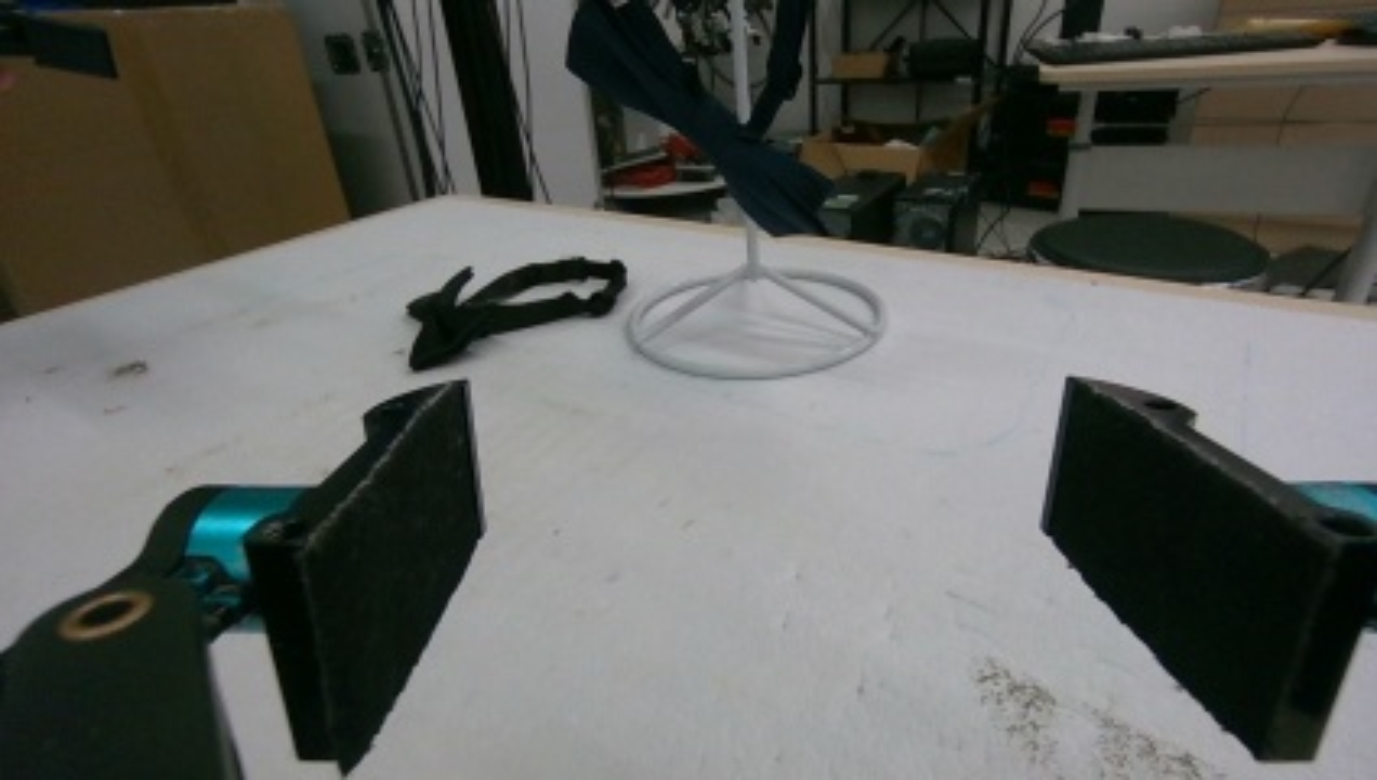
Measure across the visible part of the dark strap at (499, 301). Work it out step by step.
Actual span ≈ 12.3 cm
Opposite edges: (422, 325), (621, 266)
Span in the image = √((621 - 422)² + (325 - 266)²) = 208 px
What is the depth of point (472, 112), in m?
1.465
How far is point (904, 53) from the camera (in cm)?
289.7
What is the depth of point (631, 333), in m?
0.370
